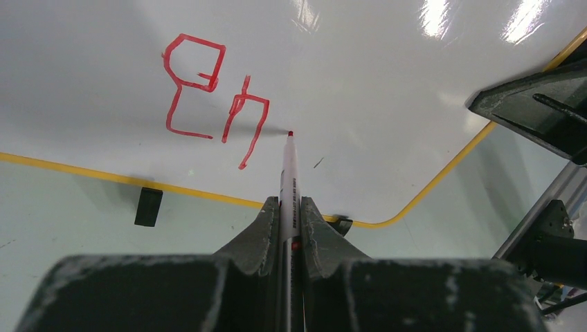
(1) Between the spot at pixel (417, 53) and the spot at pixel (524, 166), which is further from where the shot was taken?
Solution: the spot at pixel (524, 166)
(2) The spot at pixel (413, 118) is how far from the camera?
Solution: 7.7 in
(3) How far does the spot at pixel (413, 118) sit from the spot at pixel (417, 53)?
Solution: 1.8 in
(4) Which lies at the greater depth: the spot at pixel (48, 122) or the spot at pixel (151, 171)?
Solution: the spot at pixel (151, 171)
